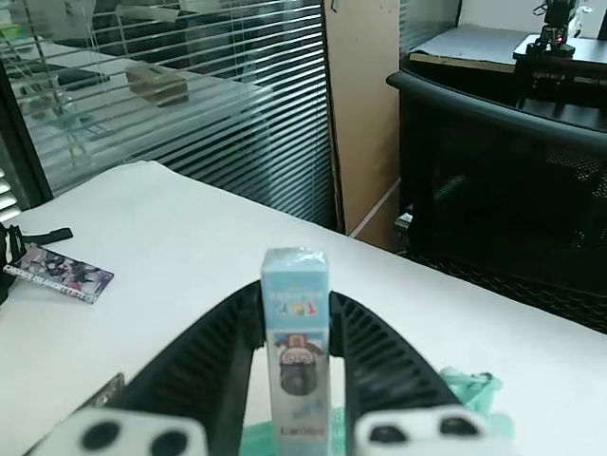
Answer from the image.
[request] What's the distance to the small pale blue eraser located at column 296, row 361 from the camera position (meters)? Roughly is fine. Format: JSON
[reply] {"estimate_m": 0.13}
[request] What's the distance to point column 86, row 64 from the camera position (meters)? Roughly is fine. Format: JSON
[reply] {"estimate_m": 0.75}
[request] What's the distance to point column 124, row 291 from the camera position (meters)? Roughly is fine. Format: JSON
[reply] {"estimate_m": 0.47}
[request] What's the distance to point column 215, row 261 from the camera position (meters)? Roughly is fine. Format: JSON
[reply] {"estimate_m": 0.50}
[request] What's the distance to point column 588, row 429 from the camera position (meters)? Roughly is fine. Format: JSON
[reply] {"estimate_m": 0.34}
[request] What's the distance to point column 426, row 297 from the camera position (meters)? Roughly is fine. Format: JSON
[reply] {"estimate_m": 0.45}
